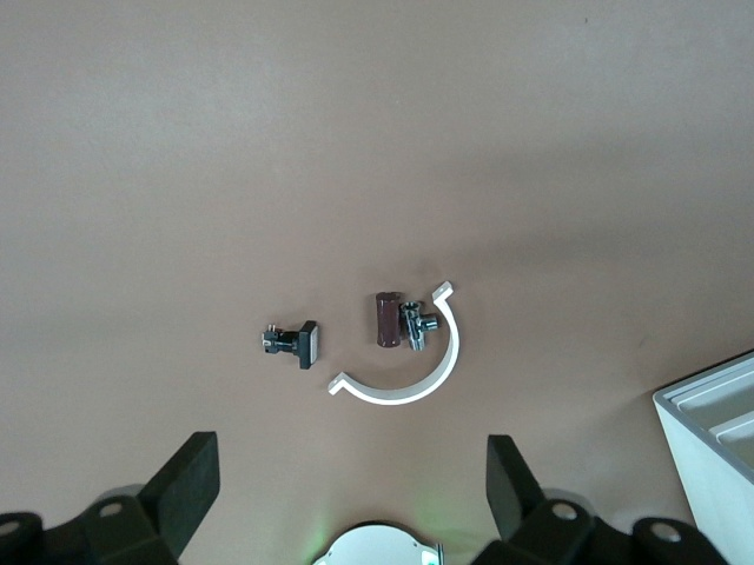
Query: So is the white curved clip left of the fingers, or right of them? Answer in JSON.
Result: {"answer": "right"}
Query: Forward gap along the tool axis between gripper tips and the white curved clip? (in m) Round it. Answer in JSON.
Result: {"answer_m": 0.40}
